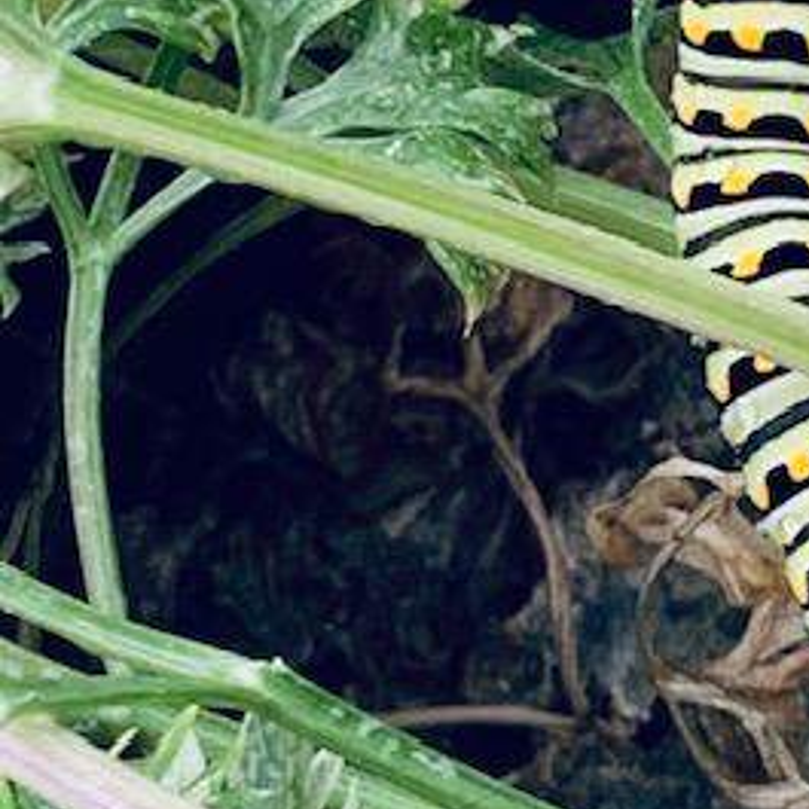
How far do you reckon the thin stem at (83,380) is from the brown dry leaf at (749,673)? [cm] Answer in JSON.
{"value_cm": 4.1}
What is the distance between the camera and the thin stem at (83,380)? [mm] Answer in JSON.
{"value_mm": 184}
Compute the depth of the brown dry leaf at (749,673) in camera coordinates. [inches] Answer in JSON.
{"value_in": 8.2}
